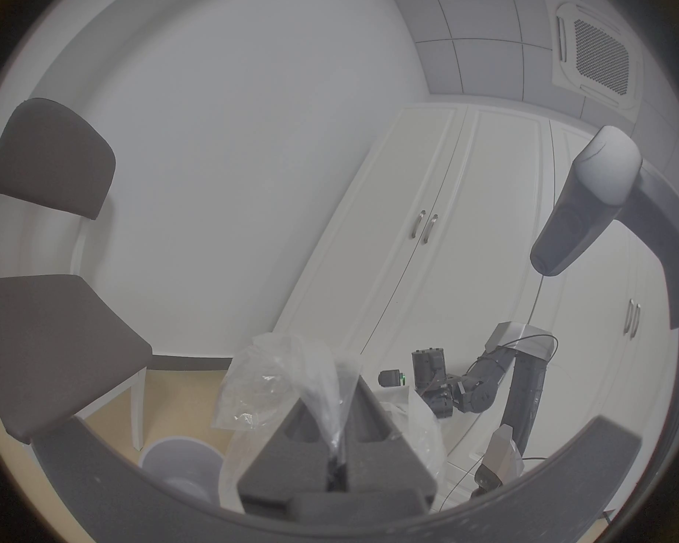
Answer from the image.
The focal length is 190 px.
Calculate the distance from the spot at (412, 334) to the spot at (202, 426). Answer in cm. roughly 85.7 centimeters
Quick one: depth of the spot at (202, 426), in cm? roughly 50.5 centimeters
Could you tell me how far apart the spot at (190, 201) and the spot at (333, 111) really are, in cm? roughly 80.9 centimeters
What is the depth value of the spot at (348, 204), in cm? roughly 79.8 centimeters
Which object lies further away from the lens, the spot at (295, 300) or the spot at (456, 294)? the spot at (295, 300)
